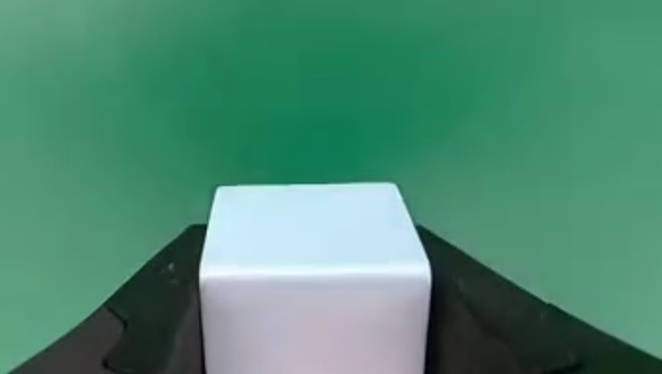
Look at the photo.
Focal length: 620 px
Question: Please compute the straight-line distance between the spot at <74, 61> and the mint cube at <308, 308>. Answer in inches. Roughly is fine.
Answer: Roughly 3 inches.

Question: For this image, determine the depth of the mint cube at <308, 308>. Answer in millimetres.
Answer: Roughly 87 millimetres.

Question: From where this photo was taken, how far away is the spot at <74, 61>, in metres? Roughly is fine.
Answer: Roughly 0.12 metres.

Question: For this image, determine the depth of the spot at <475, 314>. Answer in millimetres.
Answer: Roughly 75 millimetres.

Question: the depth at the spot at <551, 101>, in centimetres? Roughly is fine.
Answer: Roughly 14 centimetres.

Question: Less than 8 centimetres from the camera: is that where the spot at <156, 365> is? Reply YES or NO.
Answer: YES.

